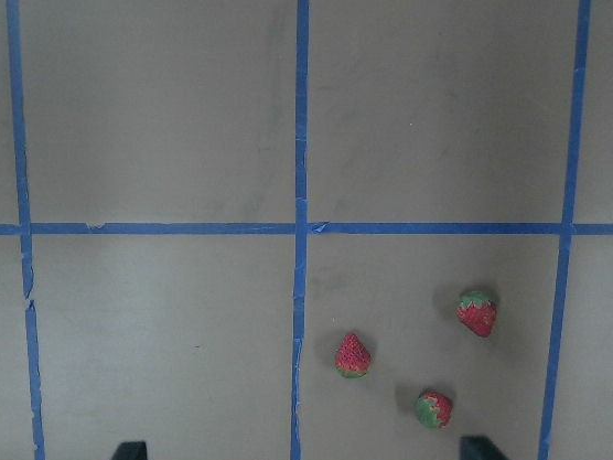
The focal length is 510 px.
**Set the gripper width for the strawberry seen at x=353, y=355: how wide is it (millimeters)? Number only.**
31

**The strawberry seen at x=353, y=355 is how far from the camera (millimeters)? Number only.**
446

